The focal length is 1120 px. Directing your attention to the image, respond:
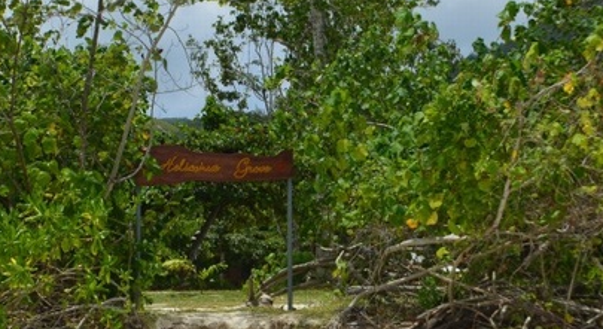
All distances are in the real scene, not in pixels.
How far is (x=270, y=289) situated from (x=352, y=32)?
819 cm

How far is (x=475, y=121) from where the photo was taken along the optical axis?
24.8 feet

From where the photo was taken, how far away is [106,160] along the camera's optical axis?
32.0 feet

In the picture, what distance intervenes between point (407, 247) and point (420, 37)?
202 centimetres

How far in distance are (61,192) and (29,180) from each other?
1.30 feet

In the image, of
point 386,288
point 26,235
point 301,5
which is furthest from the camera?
point 301,5

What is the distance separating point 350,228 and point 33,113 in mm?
2989

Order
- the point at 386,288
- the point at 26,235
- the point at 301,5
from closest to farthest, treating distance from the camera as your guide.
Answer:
the point at 26,235 → the point at 386,288 → the point at 301,5

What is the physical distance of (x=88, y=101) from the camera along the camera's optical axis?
9525mm

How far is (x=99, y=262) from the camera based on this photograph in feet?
30.1

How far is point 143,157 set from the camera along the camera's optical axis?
31.1 ft

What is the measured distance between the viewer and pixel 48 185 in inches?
341

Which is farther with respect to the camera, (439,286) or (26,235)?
(439,286)

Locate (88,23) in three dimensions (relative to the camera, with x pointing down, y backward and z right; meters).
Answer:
(-1.18, -9.32, -1.77)

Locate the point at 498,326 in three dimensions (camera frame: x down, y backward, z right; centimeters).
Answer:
(124, -866, 150)

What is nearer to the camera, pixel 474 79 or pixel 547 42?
pixel 474 79

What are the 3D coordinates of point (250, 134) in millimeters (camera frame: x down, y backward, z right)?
(-357, -13491, -607)

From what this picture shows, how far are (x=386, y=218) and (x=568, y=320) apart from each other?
1.53 m

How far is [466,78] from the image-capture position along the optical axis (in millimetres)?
7775

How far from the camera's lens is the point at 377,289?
353 inches

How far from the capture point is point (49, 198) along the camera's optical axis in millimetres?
8940

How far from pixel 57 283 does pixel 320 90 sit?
2982mm
